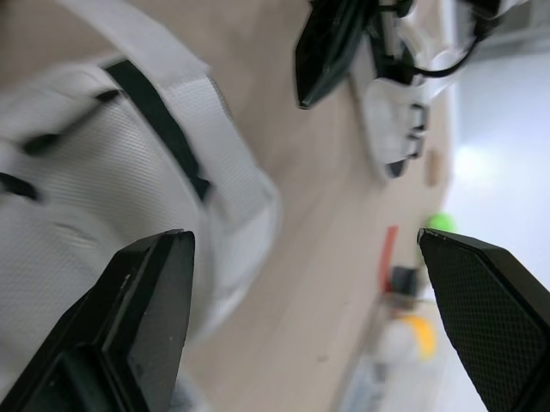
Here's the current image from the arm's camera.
[request] camera to pixel <509, 337> distance pls
[reply] About 0.064 metres.
[request] Depth-wise, how much farther is pixel <86, 78> than pixel <534, 299>?
[reply] About 0.067 metres.
[request] ok so pixel <272, 340> and pixel <32, 160>, which one is further away from the camera in this shot
[reply] Pixel <272, 340>.
